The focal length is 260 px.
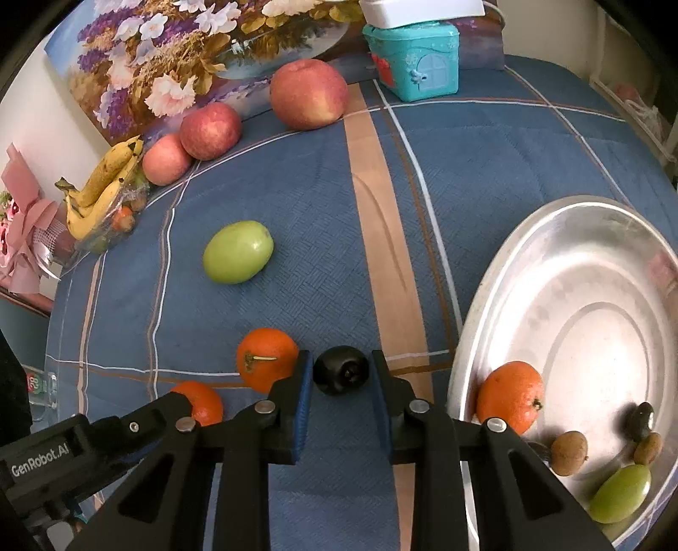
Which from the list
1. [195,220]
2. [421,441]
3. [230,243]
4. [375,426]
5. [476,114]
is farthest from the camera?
[195,220]

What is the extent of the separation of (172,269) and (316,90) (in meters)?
0.209

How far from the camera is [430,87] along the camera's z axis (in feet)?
0.607

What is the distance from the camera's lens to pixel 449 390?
9.4 centimetres

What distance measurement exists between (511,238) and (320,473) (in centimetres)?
16.0

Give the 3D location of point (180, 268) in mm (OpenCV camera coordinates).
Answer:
(-144, -21, 207)

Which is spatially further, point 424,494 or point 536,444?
point 536,444

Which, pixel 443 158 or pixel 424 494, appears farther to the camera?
pixel 443 158

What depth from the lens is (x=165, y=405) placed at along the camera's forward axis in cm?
10.6

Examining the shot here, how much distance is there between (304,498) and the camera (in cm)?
11.7

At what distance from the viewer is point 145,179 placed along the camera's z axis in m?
0.267

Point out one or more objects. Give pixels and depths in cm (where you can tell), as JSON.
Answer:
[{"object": "flower painting", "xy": [191, 51]}, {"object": "teal toy house", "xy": [413, 59]}, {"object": "green oval fruit", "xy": [238, 251], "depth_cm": 15.2}, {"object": "small dark plum", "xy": [341, 370], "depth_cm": 12.1}, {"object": "steel tray", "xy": [475, 305], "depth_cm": 10.1}]

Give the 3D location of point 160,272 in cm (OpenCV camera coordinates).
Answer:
(-17.7, -1.8, 21.5)

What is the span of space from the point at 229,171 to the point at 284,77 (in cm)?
11.1

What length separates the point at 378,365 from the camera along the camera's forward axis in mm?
106

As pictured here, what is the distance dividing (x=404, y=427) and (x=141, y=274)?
291mm

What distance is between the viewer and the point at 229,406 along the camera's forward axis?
0.491 ft

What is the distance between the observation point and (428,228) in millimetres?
148
